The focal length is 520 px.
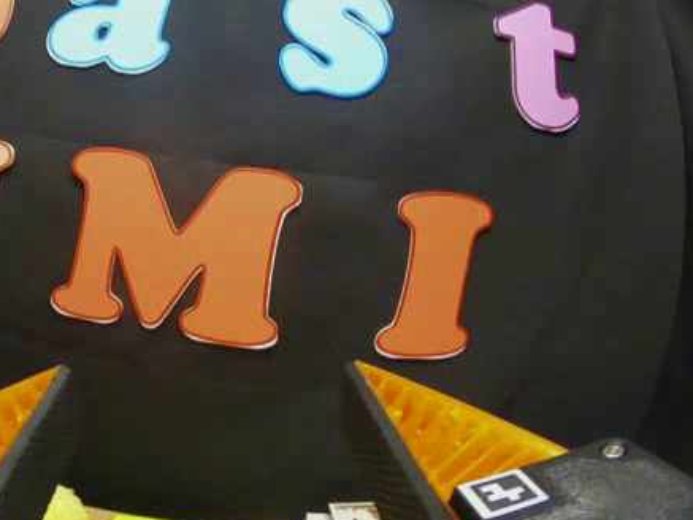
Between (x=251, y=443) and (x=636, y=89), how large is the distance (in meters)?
1.078

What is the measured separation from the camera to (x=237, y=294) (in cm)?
79.6

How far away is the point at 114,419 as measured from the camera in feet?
2.505

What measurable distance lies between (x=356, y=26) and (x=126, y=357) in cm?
76.7

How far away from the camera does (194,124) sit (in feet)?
2.619

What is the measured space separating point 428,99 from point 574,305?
0.505 metres

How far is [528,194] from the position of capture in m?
0.890

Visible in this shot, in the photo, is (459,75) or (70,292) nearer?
(70,292)

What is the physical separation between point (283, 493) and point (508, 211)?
656 mm

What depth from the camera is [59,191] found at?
762mm

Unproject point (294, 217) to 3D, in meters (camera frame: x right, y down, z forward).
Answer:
(-0.082, -0.075, 0.817)

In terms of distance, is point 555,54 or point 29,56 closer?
point 29,56

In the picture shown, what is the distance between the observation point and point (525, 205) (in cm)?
88.9

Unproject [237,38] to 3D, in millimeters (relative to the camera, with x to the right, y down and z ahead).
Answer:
(-180, -441, 817)

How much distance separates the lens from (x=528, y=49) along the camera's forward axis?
91.0 cm

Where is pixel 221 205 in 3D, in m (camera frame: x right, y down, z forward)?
(-0.196, -0.097, 0.796)

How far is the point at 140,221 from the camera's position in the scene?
0.777m

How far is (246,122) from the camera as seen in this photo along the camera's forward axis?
0.812 m

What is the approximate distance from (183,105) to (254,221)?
0.257m

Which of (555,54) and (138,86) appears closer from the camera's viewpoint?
(138,86)

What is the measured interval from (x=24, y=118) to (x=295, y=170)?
1.641 ft
